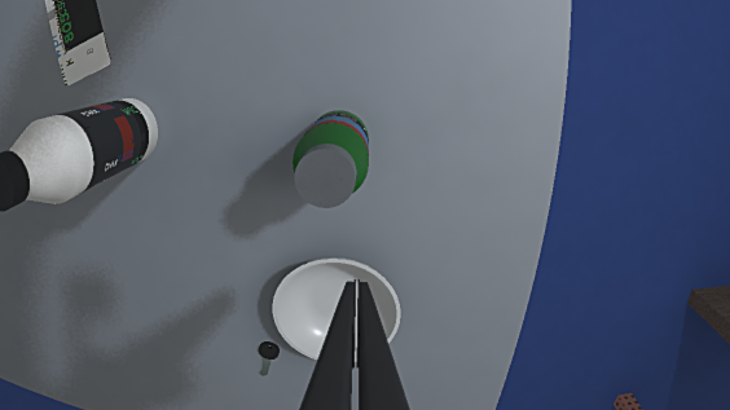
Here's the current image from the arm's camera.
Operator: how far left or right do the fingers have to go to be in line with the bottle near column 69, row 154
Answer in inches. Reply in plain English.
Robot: About 6.4 in to the left.
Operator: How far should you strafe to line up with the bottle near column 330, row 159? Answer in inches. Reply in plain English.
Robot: Looks like 0.5 in to the left.
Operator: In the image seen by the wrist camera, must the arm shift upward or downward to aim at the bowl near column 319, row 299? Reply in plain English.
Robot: Down, as the camera sees it.
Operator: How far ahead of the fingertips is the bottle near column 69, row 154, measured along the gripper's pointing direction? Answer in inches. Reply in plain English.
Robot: About 1.7 in.
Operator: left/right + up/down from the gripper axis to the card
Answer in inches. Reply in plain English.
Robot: Just 9.1 in to the left and 5.4 in up.
